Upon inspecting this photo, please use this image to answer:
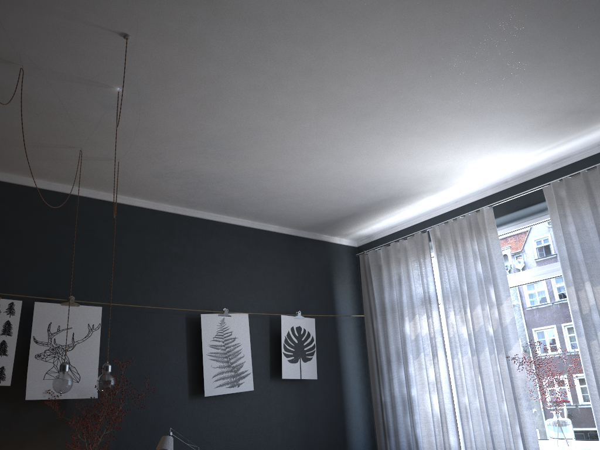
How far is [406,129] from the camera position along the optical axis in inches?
138

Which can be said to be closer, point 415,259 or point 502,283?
point 502,283

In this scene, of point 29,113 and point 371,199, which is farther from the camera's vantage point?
point 371,199

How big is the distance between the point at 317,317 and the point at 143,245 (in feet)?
6.16

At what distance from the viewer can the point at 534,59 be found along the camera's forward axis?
2.86 metres

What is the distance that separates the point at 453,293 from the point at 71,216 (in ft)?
10.5

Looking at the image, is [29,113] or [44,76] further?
[29,113]

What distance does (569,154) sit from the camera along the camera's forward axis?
404 cm

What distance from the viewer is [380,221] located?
17.2ft

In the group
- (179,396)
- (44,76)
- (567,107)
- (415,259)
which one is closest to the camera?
(44,76)

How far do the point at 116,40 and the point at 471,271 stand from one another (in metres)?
3.28

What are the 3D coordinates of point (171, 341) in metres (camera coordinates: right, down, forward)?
(-1.03, 0.88, 4.19)

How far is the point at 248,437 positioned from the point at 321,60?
10.3 ft

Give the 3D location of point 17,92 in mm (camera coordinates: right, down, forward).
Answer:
(-1549, -774, 2853)

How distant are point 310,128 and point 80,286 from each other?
6.81 ft

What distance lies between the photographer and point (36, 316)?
354 cm

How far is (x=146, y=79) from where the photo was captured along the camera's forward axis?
2815 millimetres

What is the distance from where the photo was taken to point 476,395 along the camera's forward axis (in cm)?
422

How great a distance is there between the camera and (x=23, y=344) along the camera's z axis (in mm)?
3533

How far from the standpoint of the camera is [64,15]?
7.67ft

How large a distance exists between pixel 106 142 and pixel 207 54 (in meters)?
1.16

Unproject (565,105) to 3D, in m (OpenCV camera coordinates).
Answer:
(1.70, -0.82, 3.33)

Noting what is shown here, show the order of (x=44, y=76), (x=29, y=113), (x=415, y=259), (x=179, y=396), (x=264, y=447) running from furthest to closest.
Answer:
1. (x=415, y=259)
2. (x=264, y=447)
3. (x=179, y=396)
4. (x=29, y=113)
5. (x=44, y=76)
